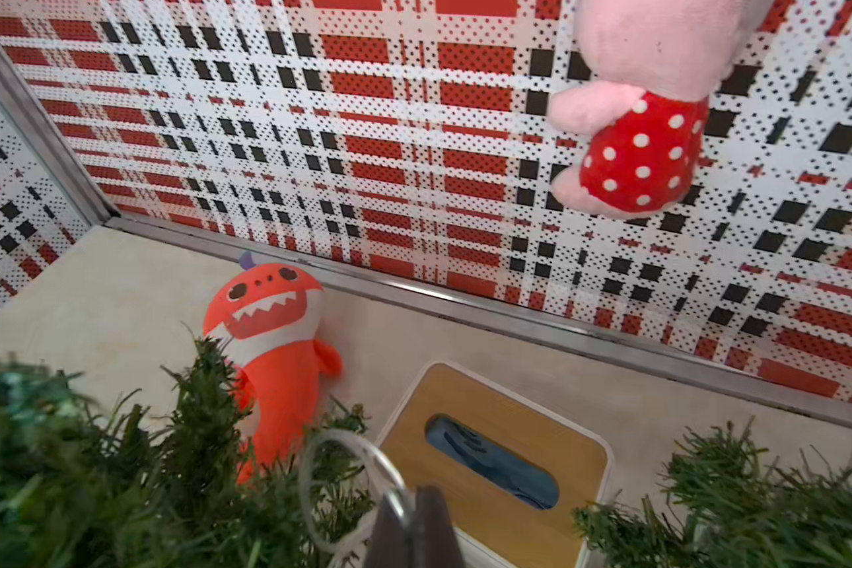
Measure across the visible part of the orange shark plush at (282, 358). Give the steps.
Physical size ≈ 16.7 cm
Endpoints: (246, 269), (309, 422)
Size in the image = √((309 − 246)² + (422 − 269)²) = 165 px
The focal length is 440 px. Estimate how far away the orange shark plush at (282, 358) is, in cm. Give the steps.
Depth = focal length × physical size / size in the image = 440 × 16.7 / 165 = 44.5 cm
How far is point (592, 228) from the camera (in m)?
0.467
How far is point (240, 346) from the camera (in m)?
0.446
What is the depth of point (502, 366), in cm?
49.4
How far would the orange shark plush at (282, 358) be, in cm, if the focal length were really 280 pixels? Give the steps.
Depth = focal length × physical size / size in the image = 280 × 16.7 / 165 = 28.3 cm
